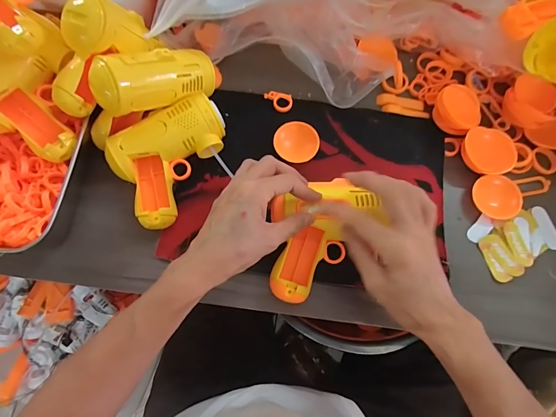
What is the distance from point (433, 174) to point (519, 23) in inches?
6.66

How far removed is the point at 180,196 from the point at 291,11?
0.819ft

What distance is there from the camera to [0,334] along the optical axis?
504 mm

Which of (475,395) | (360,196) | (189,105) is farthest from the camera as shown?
(189,105)

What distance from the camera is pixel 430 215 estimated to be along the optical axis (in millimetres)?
296

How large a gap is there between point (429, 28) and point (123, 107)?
379 mm

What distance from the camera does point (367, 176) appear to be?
0.933ft

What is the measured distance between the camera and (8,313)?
20.19 inches

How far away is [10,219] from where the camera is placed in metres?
0.34

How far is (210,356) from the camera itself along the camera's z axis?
1.436ft

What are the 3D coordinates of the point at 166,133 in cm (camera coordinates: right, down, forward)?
(-12.1, -8.2, 35.6)

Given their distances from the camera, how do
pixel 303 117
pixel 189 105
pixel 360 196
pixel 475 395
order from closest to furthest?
pixel 475 395, pixel 360 196, pixel 189 105, pixel 303 117

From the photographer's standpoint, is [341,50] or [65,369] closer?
[65,369]

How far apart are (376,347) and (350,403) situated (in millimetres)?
105

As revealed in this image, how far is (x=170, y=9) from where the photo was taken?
358 millimetres

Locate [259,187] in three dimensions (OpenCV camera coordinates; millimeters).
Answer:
(-15, -17, 275)

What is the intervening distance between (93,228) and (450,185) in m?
0.43

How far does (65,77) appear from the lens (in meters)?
0.33

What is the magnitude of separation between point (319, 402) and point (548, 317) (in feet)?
0.88

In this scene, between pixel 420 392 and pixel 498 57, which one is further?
pixel 420 392

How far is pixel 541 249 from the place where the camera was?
1.209 feet

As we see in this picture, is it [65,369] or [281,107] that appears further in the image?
[281,107]

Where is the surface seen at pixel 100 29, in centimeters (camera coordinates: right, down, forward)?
(-17.1, -17.3, 31.6)
